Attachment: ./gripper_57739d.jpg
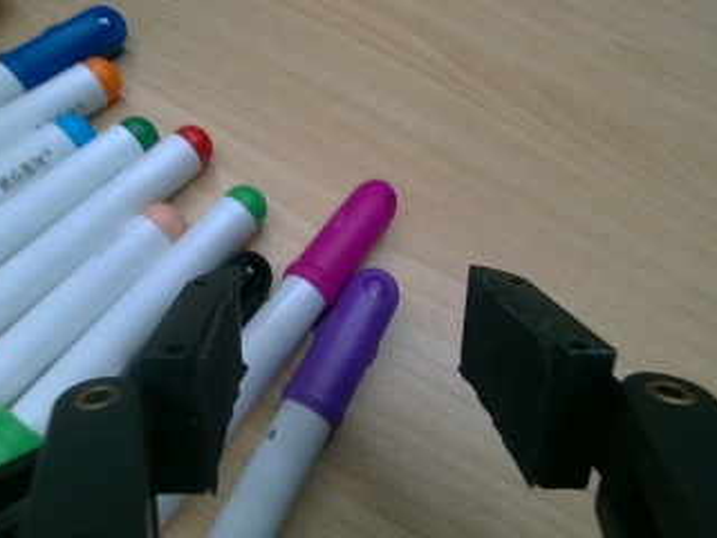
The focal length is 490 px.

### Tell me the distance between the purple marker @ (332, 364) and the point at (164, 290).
roughly 50 millimeters

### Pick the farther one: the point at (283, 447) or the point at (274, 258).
the point at (274, 258)

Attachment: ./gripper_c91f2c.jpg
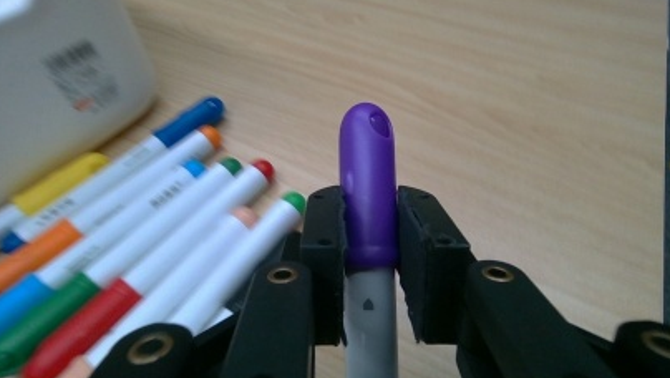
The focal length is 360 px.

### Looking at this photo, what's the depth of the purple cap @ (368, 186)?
roughly 96 millimeters

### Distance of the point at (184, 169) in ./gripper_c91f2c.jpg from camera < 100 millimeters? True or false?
false

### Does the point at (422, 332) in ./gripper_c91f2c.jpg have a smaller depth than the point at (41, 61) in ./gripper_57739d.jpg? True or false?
true

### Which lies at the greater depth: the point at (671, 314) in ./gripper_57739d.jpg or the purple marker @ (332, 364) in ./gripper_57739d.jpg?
the point at (671, 314) in ./gripper_57739d.jpg

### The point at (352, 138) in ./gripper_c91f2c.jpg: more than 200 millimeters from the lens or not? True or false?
false

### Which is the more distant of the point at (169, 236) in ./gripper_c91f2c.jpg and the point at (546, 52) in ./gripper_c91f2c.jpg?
the point at (546, 52) in ./gripper_c91f2c.jpg

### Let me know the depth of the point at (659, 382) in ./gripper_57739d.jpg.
roughly 71 millimeters

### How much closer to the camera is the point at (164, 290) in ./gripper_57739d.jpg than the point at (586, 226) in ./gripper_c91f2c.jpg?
56 millimeters

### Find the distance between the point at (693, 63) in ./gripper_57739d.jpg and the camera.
roughly 245 millimeters

